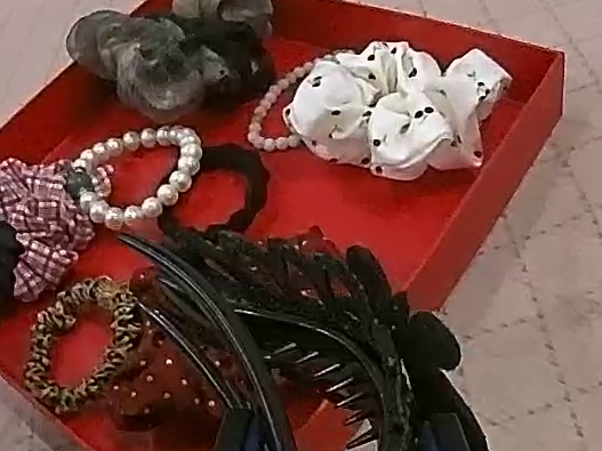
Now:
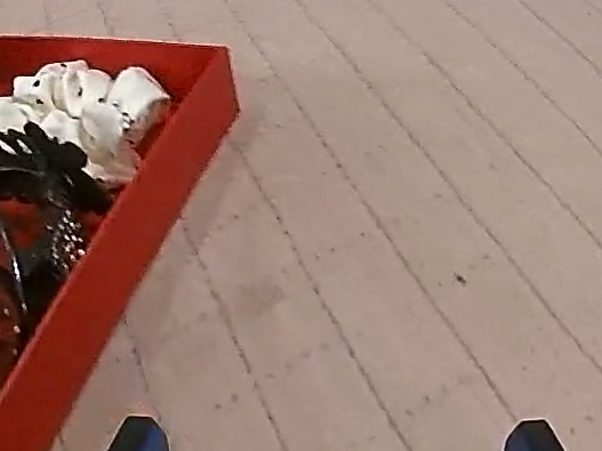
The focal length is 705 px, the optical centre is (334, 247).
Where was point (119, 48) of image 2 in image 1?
[448, 32]
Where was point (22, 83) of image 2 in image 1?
[355, 55]
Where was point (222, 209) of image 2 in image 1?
[544, 213]
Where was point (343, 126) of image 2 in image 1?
out of view
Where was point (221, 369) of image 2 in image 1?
[536, 374]
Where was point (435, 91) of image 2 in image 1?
out of view
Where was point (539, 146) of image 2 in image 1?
out of view
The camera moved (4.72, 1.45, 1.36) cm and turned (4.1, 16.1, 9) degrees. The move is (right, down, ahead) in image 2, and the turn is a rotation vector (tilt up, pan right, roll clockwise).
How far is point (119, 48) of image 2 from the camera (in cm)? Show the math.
In image 1: (448, 32)
Lens distortion: too large to triangulate
Depth: about 29.8 cm
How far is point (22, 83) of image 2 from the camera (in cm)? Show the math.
In image 1: (355, 55)
Lens distortion: too large to triangulate
Depth: about 29.0 cm
